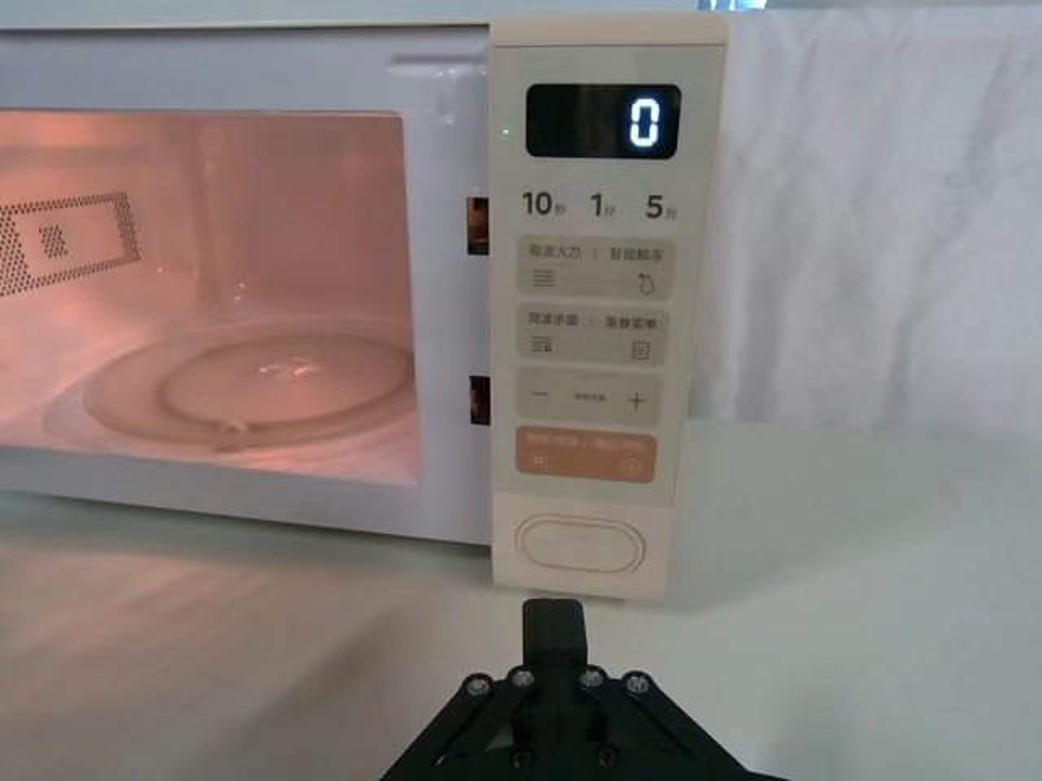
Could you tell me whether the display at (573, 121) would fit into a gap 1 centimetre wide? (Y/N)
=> N
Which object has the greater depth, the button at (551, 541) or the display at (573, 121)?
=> The button, by depth.
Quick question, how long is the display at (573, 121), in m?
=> That's around 0.052 metres.
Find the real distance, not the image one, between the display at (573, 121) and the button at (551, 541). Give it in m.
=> Around 0.176 metres, point to point.
